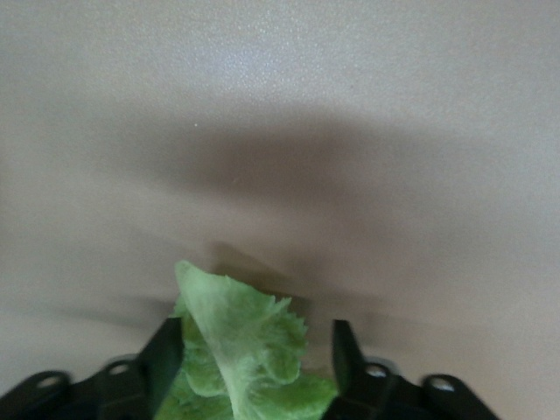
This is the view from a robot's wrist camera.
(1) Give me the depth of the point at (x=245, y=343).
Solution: 14.2 cm
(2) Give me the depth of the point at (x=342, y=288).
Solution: 15.9 cm
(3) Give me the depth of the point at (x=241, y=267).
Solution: 15.8 cm
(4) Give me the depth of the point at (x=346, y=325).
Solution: 14.4 cm
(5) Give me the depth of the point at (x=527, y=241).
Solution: 14.9 cm
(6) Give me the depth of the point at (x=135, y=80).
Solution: 13.5 cm
